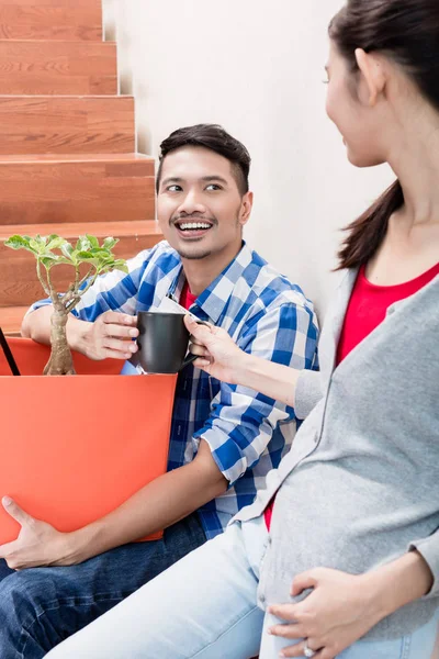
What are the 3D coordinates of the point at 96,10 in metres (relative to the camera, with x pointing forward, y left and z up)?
(3.45, 0.49, 1.28)

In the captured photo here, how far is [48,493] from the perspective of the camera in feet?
4.34

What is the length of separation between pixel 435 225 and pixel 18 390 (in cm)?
63

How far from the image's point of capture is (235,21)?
2047mm

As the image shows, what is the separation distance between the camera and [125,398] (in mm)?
1294

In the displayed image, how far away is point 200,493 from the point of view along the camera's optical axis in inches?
56.1

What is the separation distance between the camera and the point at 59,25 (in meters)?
3.45

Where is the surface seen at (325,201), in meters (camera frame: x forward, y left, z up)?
(1.63, -0.20, 0.24)

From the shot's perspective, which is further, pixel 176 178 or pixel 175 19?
pixel 175 19

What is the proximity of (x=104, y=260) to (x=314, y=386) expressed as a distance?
42cm

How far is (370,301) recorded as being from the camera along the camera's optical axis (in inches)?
41.0

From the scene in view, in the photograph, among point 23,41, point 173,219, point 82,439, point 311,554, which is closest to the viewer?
point 311,554

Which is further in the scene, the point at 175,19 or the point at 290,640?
the point at 175,19

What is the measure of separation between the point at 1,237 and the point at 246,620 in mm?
1721

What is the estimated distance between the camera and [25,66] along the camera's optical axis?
3.19 meters

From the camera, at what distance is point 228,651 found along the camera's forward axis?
44.3 inches

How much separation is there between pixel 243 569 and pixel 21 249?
1.55 meters

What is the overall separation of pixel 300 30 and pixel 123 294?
24.9 inches

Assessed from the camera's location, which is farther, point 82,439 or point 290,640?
point 82,439

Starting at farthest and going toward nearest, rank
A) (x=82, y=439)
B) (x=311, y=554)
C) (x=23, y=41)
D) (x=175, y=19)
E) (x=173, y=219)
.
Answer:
1. (x=23, y=41)
2. (x=175, y=19)
3. (x=173, y=219)
4. (x=82, y=439)
5. (x=311, y=554)

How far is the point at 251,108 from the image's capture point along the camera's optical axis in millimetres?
1985

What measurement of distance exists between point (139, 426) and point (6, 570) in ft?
1.19

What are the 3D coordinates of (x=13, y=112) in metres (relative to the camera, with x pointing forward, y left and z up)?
(3.02, 0.72, 0.76)
